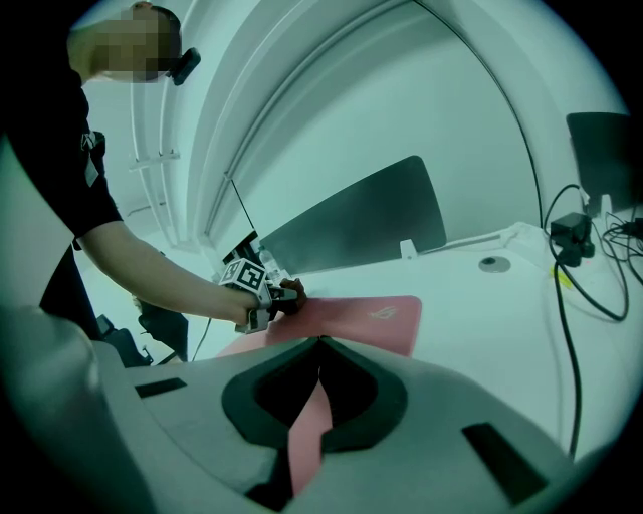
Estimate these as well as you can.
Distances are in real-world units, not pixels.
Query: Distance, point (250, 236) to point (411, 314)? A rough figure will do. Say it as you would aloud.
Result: one hundred sixty-six centimetres
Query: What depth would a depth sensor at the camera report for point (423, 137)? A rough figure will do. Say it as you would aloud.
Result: forty-one centimetres
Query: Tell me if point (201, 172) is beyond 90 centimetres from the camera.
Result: yes
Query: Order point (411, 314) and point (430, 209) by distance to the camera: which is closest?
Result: point (411, 314)
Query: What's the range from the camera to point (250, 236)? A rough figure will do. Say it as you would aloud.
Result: one hundred fifty-six centimetres
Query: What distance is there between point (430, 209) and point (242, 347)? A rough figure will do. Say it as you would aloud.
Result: fifty-nine centimetres
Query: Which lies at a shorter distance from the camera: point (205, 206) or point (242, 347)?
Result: point (242, 347)
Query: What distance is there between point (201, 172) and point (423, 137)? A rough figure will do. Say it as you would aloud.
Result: one hundred eighty-three centimetres
